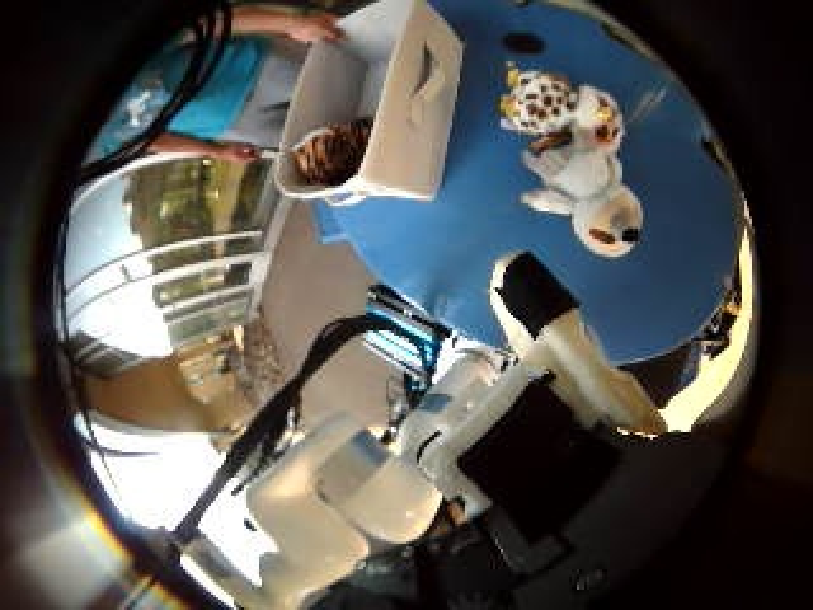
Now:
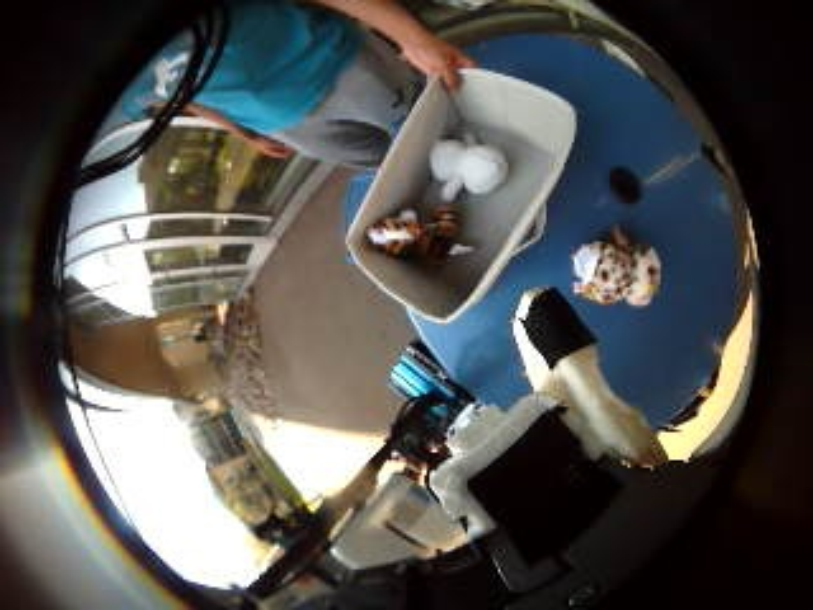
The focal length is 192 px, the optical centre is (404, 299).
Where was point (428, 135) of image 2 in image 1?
[331, 78]
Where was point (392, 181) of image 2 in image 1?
[303, 124]
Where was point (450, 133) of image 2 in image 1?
[353, 76]
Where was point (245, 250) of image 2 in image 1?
[245, 269]
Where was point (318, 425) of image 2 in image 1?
hidden
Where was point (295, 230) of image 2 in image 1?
[285, 238]
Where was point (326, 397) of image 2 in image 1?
[344, 398]
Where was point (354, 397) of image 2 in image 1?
[369, 391]
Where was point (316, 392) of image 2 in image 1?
[334, 395]
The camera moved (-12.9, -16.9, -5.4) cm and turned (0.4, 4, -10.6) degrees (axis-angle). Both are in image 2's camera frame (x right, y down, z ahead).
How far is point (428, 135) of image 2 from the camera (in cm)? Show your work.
Match in image 1: (331, 78)
Lens distortion: too large to triangulate
Depth by eye ≈ 28.0 cm
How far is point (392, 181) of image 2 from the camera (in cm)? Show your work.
Match in image 1: (303, 124)
Lens distortion: too large to triangulate
Depth by eye ≈ 30.7 cm
